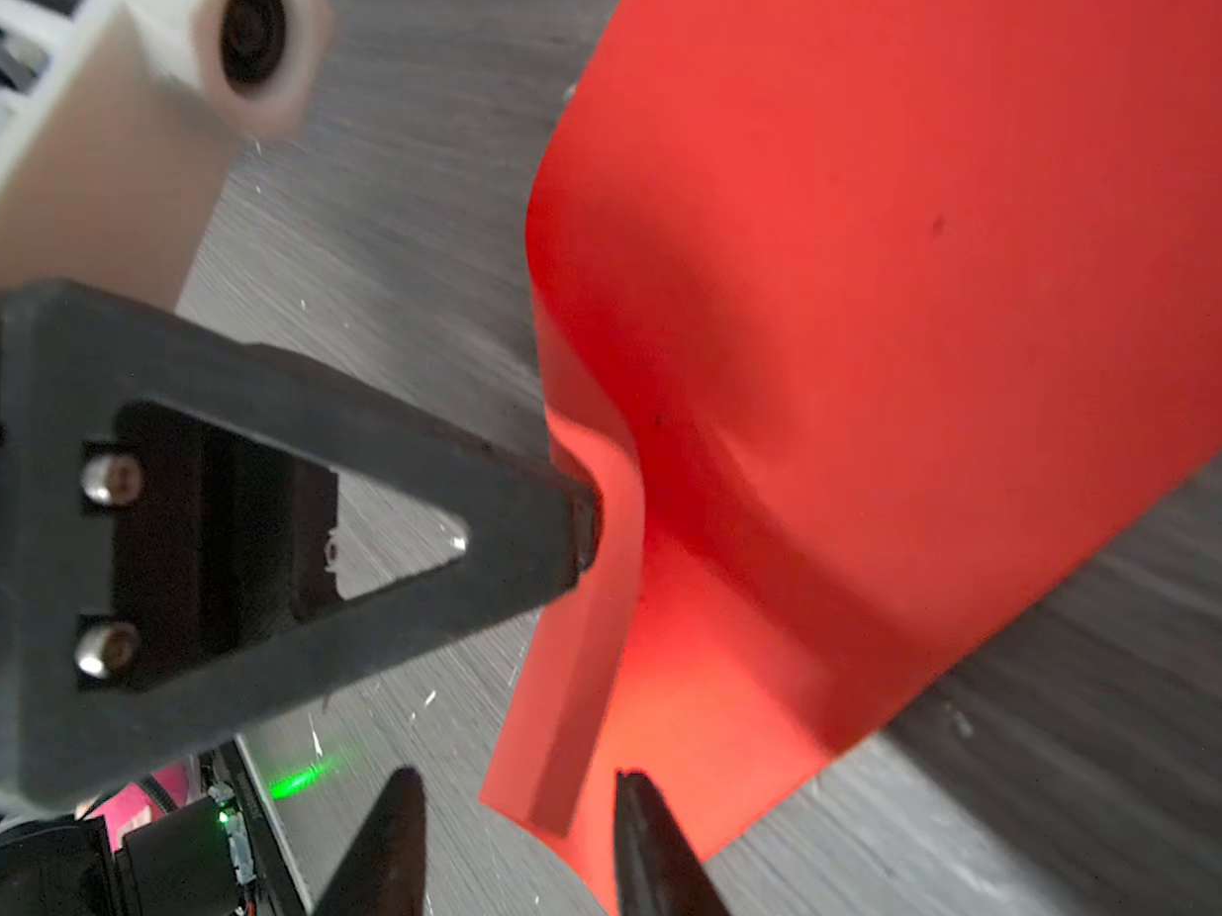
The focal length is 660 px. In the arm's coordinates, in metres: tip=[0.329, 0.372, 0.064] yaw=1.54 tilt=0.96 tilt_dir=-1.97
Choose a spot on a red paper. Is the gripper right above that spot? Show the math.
Red paper: pixel (1039, 123)
Where the gripper would land: (698, 701)
Error right in the image ≈ 0.041 m
Error up in the image ≈ 0.083 m
Image right, in the arm's axes = (cos(yaw), sin(yaw)) = (cos(1.54), sin(1.54)) = (0.031, 1.000)
Image up, in the arm's axes = (-sin(yaw), cos(yaw)) = (-1.000, 0.031)
Move = error right * image right + error up * image up = 0.041 * (0.031, 1.000) + 0.083 * (-1.000, 0.031) = (-0.082, 0.044) m
Target = tip + move = (0.329, 0.372) + (-0.082, 0.044) = (0.247, 0.416) m
Distance to move = sqrt((-0.082)^2 + 0.044^2) = 0.093 m
Lined up (within 0.02 m)? 0.093 >= 0.02, so no
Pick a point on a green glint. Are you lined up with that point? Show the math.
Green glint: pixel (314, 774)
Where the gripper would land: (698, 701)
Error right in the image ≈ -0.216 m
Error up in the image ≈ -0.138 m
Image right, in the arm's axes = (cos(yaw), sin(yaw)) = (cos(1.54), sin(1.54)) = (0.031, 1.000)
Image up, in the arm's axes = (-sin(yaw), cos(yaw)) = (-1.000, 0.031)
Move = error right * image right + error up * image up = -0.216 * (0.031, 1.000) + (-0.138) * (-1.000, 0.031) = (0.131, -0.220) m
Target = tip + move = (0.329, 0.372) + (0.131, -0.220) = (0.460, 0.152) m
Distance to move = sqrt(0.131^2 + (-0.220)^2) = 0.256 m
Lined up (within 0.02 m)? 0.256 >= 0.02, so no
